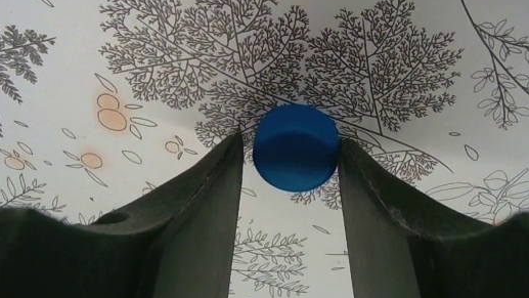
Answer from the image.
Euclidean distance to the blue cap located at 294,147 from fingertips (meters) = 0.013
